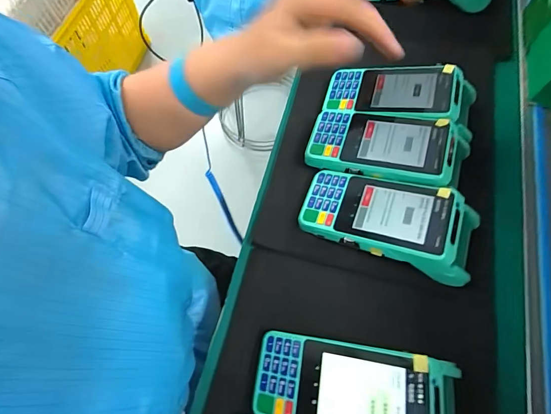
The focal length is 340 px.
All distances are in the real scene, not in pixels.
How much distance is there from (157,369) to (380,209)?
0.816ft

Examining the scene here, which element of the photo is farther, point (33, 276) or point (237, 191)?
point (237, 191)

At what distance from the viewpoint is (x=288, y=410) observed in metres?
0.292

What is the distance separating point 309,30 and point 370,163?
177 mm

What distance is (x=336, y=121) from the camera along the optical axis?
399 mm

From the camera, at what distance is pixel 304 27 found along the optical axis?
0.222 m

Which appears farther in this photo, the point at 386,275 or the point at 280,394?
the point at 386,275

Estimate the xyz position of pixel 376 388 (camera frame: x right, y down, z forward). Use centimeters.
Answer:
(8.1, 14.6, 28.4)

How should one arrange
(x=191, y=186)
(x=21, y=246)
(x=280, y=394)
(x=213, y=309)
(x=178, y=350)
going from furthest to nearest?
(x=191, y=186)
(x=213, y=309)
(x=280, y=394)
(x=178, y=350)
(x=21, y=246)

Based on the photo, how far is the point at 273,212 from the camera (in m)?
0.391

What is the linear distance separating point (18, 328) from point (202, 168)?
39.10 inches

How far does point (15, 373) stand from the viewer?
14.8 cm

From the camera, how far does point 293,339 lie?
31.5 cm

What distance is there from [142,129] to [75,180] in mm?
172

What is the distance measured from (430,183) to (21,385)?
13.70 inches

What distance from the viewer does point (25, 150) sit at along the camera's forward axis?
0.551ft

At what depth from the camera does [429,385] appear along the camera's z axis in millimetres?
274

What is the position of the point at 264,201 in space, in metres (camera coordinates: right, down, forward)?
(-0.013, -0.006, 0.395)

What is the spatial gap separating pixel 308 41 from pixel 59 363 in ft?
0.784

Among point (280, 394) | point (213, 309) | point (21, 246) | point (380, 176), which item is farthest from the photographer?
point (213, 309)

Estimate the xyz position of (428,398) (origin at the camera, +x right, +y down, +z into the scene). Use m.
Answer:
(0.116, 0.145, 0.271)

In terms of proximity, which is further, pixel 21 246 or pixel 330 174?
pixel 330 174

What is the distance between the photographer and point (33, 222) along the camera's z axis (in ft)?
0.546
